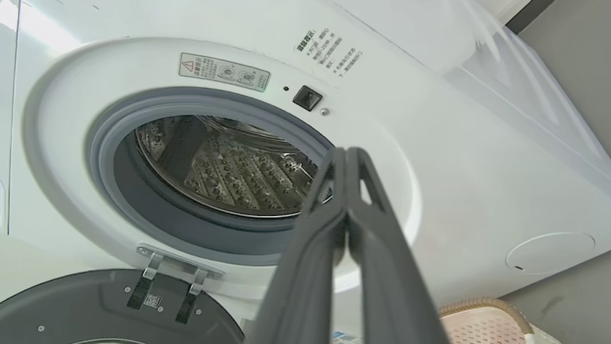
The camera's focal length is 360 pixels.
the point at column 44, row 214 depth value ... 0.541 m
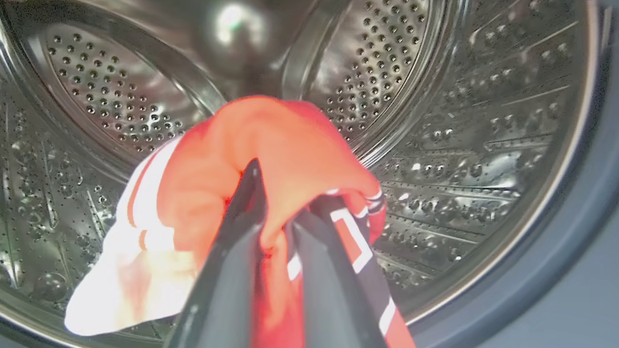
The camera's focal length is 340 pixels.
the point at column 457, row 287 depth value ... 0.250 m
